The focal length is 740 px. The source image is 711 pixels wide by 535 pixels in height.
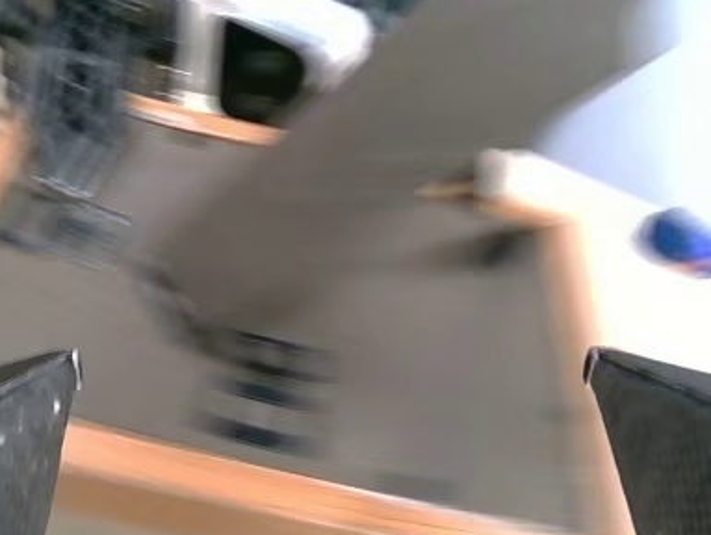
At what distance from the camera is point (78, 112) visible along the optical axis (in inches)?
7.67

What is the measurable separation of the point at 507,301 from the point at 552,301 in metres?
0.01

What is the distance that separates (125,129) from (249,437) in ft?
0.34

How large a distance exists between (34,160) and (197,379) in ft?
0.26

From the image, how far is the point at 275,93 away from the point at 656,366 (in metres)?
0.18

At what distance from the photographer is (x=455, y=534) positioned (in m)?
0.15

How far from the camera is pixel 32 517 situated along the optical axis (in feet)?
0.27

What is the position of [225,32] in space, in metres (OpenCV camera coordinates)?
(-0.042, -0.076, 0.236)

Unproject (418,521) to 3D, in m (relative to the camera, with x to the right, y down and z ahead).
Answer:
(0.013, 0.053, 0.154)

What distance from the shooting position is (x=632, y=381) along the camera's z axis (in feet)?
0.31

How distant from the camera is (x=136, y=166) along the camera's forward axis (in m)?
0.20

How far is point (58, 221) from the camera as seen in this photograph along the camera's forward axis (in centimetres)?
18.6

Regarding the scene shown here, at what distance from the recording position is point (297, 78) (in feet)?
0.79

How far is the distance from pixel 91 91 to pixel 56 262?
0.165 ft

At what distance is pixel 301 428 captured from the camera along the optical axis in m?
0.16

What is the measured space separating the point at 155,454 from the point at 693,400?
10.4 centimetres

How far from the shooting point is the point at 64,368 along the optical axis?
3.62 inches

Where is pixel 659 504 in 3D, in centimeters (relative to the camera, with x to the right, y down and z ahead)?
(3.5, 2.7, 8.6)
